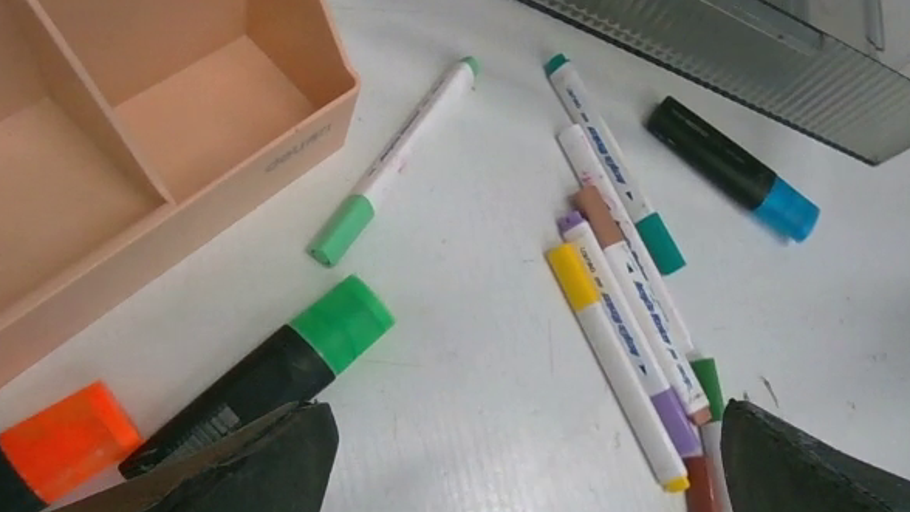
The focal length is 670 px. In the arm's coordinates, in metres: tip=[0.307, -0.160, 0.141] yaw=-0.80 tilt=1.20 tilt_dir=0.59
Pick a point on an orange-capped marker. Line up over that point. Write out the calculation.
Orange-capped marker: at (36, 444)
Where the gripper would land: (393, 467)
Error right in the picture ≈ -0.115 m
Error up in the picture ≈ 0.000 m
Picture right, in the arm's axes = (cos(yaw), sin(yaw)) = (cos(-0.80), sin(-0.80)) = (0.697, -0.717)
Picture up, in the arm's axes = (-sin(yaw), cos(yaw)) = (0.717, 0.697)
Move = error right · picture right + error up · picture up = -0.115 · (0.697, -0.717) + 0.000 · (0.717, 0.697) = (-0.080, 0.082) m
Goal = tip + move = (0.307, -0.160) + (-0.080, 0.082) = (0.227, -0.078) m
Length of the move = √((-0.080)² + 0.082²) = 0.115 m
Already lined up (within 0.02 m)? 0.115 ≥ 0.02, so no
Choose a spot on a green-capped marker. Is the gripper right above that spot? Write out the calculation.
Green-capped marker: at (276, 375)
Where the gripper would land: (393, 467)
Error right in the picture ≈ -0.048 m
Error up in the picture ≈ 0.030 m
Picture right, in the arm's axes = (cos(yaw), sin(yaw)) = (cos(-0.80), sin(-0.80)) = (0.697, -0.717)
Picture up, in the arm's axes = (-sin(yaw), cos(yaw)) = (0.717, 0.697)
Move = error right · picture right + error up · picture up = -0.048 · (0.697, -0.717) + 0.030 · (0.717, 0.697) = (-0.012, 0.055) m
Goal = tip + move = (0.307, -0.160) + (-0.012, 0.055) = (0.295, -0.105) m
Length of the move = √((-0.012)² + 0.055²) = 0.056 m
Lined up (within 0.02 m)? 0.056 ≥ 0.02, so no
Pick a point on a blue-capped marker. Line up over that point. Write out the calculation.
Blue-capped marker: at (732, 169)
Where the gripper would land: (393, 467)
Error right in the picture ≈ 0.165 m
Error up in the picture ≈ 0.159 m
Picture right, in the arm's axes = (cos(yaw), sin(yaw)) = (cos(-0.80), sin(-0.80)) = (0.697, -0.717)
Picture up, in the arm's axes = (-sin(yaw), cos(yaw)) = (0.717, 0.697)
Move = error right · picture right + error up · picture up = 0.165 · (0.697, -0.717) + 0.159 · (0.717, 0.697) = (0.229, -0.007) m
Goal = tip + move = (0.307, -0.160) + (0.229, -0.007) = (0.536, -0.167) m
Length of the move = √(0.229² + (-0.007)²) = 0.229 m
Already lined up (within 0.02 m)? 0.229 ≥ 0.02, so no
